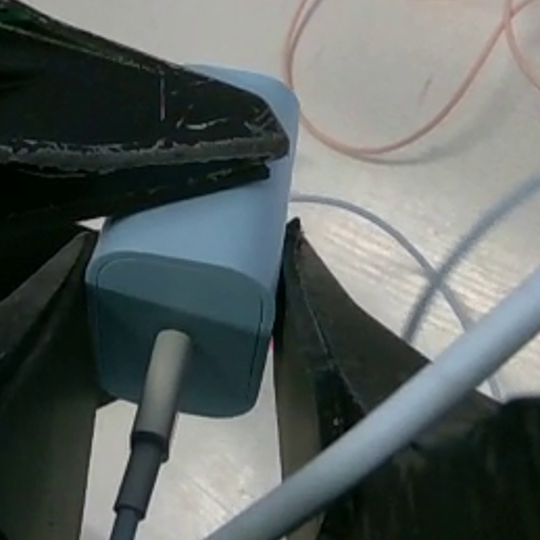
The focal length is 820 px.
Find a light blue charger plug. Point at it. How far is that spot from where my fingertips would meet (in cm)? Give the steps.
Where the fingertips would meet: at (187, 254), depth ≈ 14.9 cm
Light blue charger plug: at (188, 265), depth ≈ 11.2 cm
Forward = object depth − fingertip depth = 11.2 − 14.9 = -3.7 cm
Right of the fingertips ≈ 0.2 cm
Down from the fingertips ≈ -0.3 cm
Straight-line distance = √(forward² + right² + down²) = √((-3.7)² + 0.2² + (-0.3)²) = 3.7 cm
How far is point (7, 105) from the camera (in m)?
0.117
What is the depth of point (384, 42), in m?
0.437
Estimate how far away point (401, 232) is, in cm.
39.7
